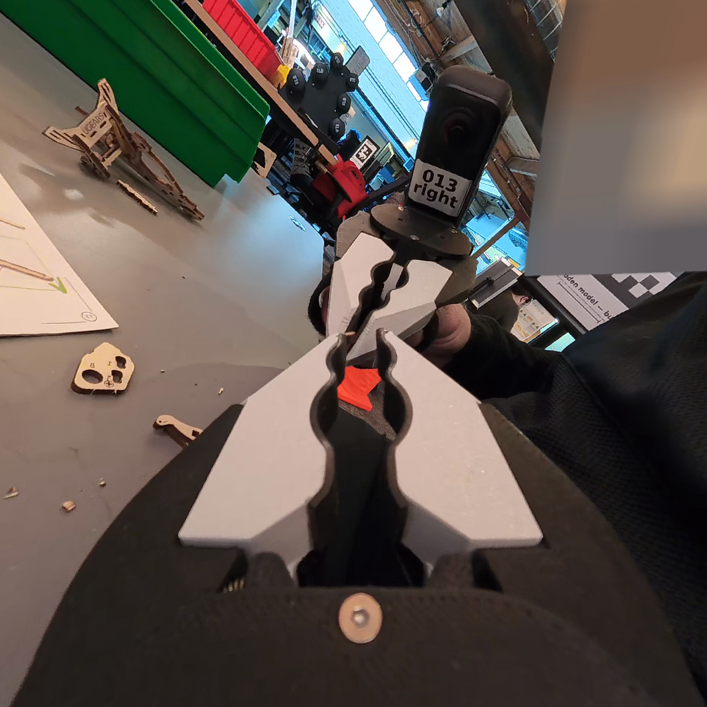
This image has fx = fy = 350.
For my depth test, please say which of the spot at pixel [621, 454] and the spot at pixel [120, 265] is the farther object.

the spot at pixel [120, 265]

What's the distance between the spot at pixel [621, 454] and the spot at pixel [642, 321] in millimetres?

142 mm

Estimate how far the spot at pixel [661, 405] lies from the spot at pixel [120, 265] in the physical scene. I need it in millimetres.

328 mm

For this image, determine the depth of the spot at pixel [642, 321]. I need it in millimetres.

275 mm

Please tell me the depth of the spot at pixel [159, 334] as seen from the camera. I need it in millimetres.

214 mm

